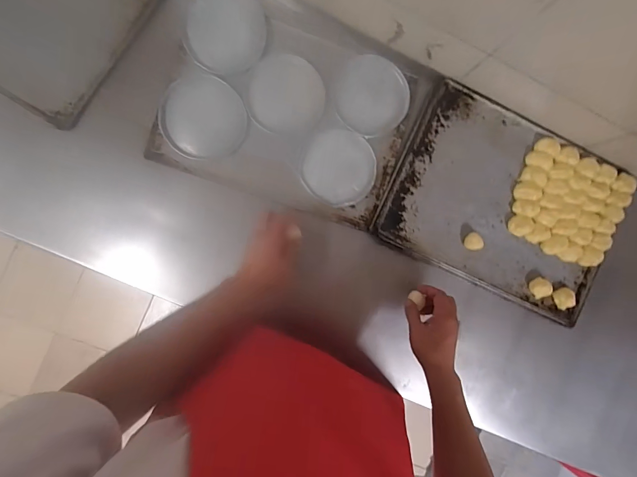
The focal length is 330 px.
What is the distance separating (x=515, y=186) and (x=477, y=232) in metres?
0.123

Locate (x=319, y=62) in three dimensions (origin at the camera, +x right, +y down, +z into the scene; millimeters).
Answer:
(2, -332, 622)

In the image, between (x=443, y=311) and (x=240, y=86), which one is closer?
(x=443, y=311)

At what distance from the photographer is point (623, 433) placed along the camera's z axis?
729mm

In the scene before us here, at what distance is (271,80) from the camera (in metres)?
0.623

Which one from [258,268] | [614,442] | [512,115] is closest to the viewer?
[258,268]

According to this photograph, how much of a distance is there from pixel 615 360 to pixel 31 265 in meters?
1.924

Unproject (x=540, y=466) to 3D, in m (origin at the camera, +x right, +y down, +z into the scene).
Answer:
(1.042, 1.071, 1.549)

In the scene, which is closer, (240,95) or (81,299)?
(240,95)

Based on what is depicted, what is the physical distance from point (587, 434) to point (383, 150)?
0.757 m

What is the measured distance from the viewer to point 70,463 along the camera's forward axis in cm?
21.6

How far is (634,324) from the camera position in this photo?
0.727 m

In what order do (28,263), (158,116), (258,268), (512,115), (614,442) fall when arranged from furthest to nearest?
(28,263)
(614,442)
(512,115)
(158,116)
(258,268)

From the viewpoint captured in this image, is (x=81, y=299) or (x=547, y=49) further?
(x=81, y=299)

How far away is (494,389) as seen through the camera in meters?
0.686

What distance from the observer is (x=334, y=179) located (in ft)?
2.108

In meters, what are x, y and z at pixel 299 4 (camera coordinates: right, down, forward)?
(-0.035, -0.438, 0.617)

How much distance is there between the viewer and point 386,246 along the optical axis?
636mm

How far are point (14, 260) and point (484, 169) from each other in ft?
5.670

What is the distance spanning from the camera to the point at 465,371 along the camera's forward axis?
0.690 meters

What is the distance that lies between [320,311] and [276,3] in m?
0.581

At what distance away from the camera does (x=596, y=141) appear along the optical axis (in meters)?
0.659

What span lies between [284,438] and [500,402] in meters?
0.599
